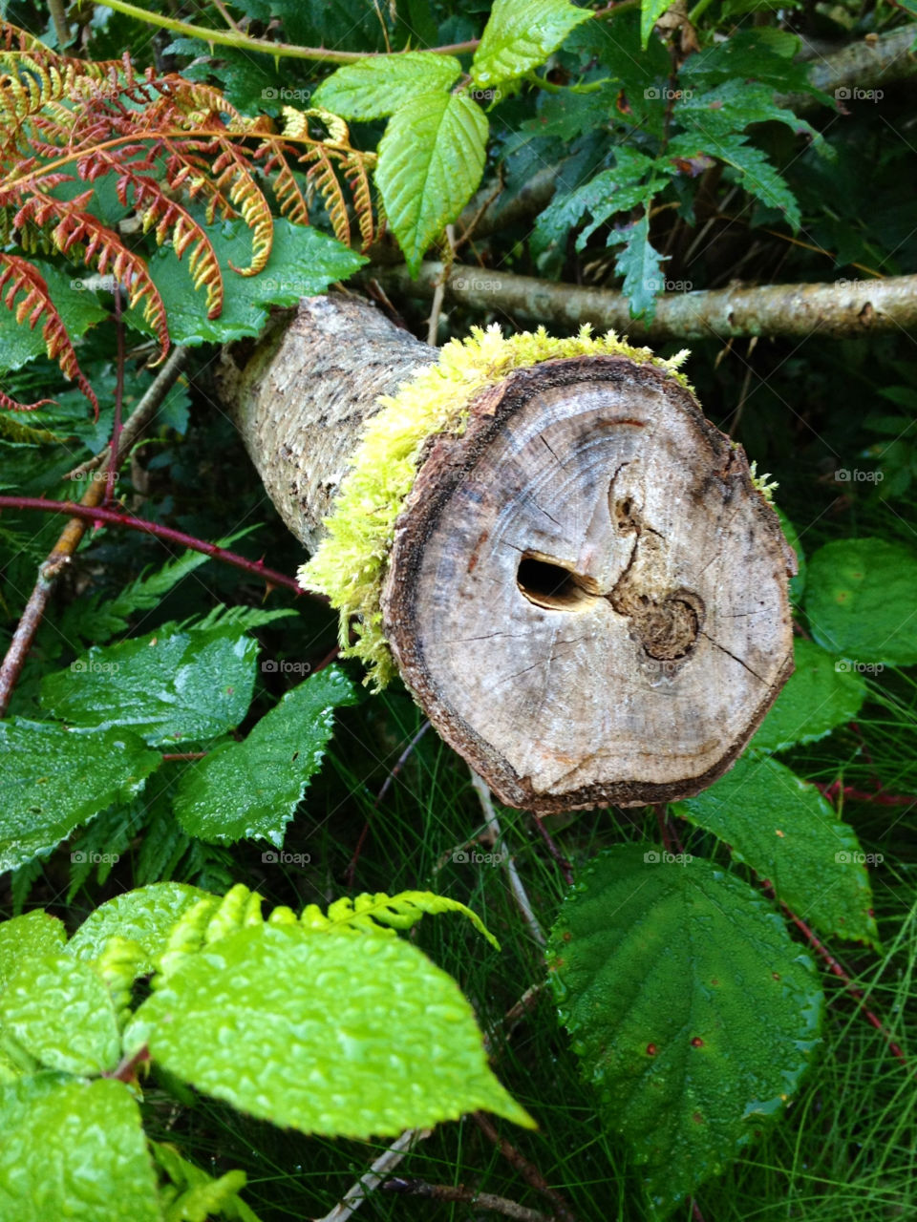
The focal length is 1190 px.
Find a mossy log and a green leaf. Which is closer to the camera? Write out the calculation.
Mossy log: at (543, 558), depth ≈ 27.5 cm
Green leaf: at (323, 1031), depth ≈ 19.2 cm
Comparison: 19.2 < 27.5
Closer to the camera: green leaf
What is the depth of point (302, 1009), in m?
0.196
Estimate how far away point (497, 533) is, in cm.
26.9
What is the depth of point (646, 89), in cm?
39.5
